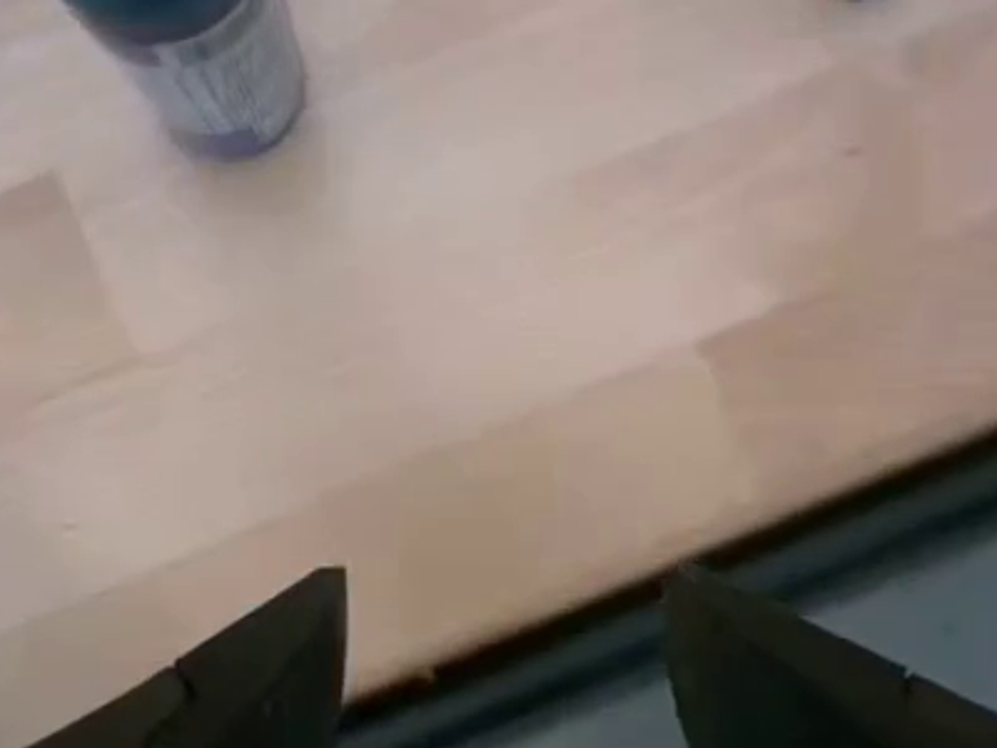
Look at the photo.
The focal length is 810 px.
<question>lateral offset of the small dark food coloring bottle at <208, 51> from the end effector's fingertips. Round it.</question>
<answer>4 centimetres left</answer>
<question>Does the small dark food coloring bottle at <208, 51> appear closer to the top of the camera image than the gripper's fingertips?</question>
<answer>yes</answer>
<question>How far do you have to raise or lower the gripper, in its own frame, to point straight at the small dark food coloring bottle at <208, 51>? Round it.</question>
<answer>7 centimetres up</answer>
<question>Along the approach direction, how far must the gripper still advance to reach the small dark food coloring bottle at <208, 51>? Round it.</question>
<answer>approx. 6 centimetres</answer>
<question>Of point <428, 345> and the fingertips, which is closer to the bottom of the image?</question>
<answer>the fingertips</answer>
